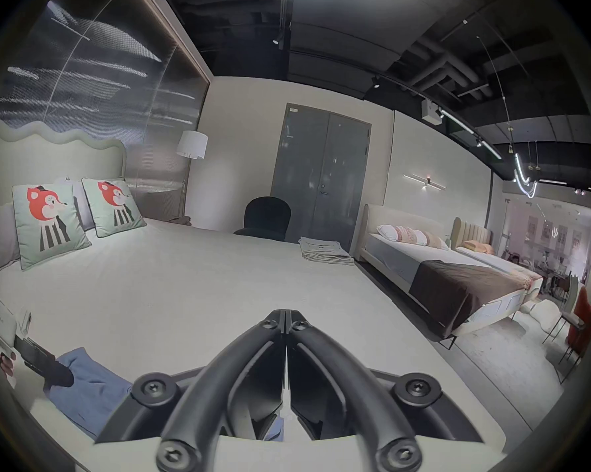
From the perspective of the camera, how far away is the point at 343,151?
271.5 centimetres

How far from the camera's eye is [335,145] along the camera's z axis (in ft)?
8.805

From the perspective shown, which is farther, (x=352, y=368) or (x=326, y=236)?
(x=326, y=236)

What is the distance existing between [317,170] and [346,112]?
112.6cm

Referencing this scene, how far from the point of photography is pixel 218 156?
99.16 inches

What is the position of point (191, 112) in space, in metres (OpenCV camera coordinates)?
(-1.524, -1.818, 2.104)

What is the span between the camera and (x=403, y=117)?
261.3 centimetres

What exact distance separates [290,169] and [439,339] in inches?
108.17

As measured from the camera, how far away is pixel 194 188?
2.549 meters

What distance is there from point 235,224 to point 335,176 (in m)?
1.721

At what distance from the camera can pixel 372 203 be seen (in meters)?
2.943

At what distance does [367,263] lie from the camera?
9.049 feet

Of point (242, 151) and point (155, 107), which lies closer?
point (155, 107)

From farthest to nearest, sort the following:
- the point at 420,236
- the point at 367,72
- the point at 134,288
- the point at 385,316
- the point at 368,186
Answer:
1. the point at 368,186
2. the point at 420,236
3. the point at 367,72
4. the point at 385,316
5. the point at 134,288

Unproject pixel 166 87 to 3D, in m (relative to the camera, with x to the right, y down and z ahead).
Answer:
(-1.461, -1.679, 1.341)

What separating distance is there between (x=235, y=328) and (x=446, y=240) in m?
4.233

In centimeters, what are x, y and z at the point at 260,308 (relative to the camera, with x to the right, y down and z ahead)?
(-10.3, 21.4, 52.2)

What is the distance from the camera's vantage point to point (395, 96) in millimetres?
2535

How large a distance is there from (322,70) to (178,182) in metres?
2.626

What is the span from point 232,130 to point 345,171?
1871 millimetres

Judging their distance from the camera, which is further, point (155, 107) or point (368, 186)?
point (368, 186)

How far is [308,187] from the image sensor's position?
9.184 feet

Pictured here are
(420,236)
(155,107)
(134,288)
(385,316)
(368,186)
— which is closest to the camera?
(134,288)
